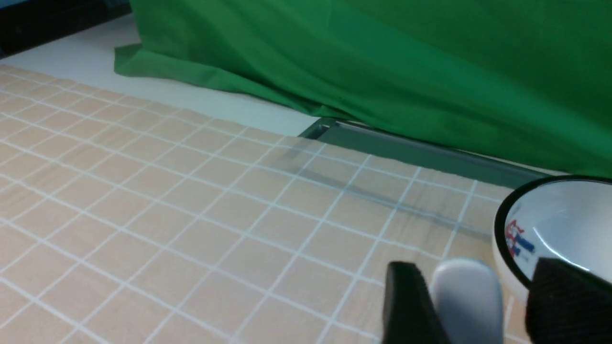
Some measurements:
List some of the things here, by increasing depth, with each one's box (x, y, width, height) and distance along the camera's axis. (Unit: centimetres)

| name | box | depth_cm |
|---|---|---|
| white enamel bowl | [492, 176, 120, 127] | 27.6 |
| green cloth | [115, 0, 497, 177] | 35.7 |

